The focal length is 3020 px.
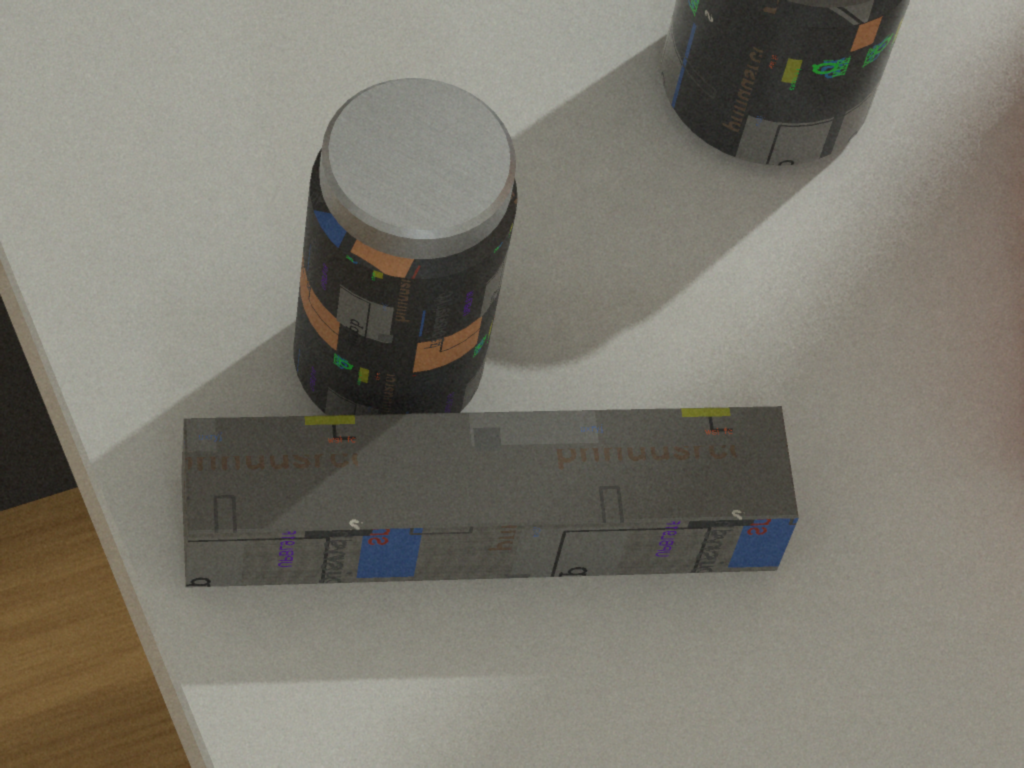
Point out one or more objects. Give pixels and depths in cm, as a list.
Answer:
- jar (404,250): 90.3 cm

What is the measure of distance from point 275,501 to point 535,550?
8.6 cm

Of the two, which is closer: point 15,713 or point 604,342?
point 604,342

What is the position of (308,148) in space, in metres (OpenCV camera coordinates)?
(-0.071, -0.082, 1.057)

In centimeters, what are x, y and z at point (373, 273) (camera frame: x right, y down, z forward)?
(-4.2, -3.3, 91.3)

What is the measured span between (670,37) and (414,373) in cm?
18.1

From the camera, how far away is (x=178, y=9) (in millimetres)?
1081

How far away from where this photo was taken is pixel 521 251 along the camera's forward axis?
104.5 centimetres

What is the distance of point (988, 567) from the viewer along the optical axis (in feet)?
3.290

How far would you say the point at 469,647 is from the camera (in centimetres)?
96.6

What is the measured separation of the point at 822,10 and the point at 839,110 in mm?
59

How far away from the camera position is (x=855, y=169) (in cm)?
107.9

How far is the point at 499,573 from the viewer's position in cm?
97.6

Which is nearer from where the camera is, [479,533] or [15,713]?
[479,533]

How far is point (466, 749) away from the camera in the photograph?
0.948 meters

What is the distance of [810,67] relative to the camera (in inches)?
40.10

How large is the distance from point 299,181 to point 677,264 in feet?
0.441

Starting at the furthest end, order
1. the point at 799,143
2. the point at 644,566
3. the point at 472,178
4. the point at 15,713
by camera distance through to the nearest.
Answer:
the point at 15,713 → the point at 799,143 → the point at 644,566 → the point at 472,178
